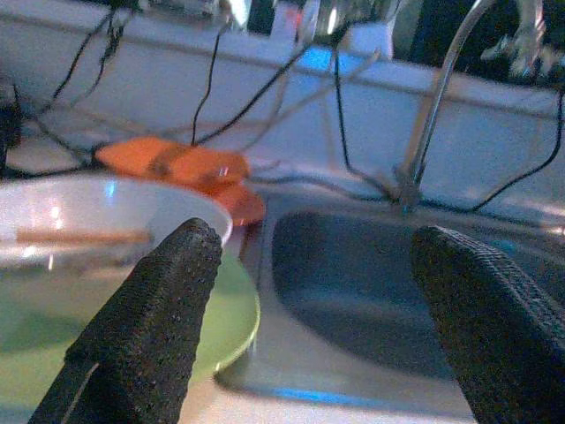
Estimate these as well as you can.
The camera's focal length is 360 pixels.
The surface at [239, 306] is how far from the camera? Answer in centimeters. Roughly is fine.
26
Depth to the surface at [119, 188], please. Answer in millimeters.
296
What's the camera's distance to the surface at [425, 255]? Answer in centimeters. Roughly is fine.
10
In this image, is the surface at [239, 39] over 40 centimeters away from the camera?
yes
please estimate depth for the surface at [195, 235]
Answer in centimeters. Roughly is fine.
9
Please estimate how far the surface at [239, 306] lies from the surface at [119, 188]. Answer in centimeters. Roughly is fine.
14
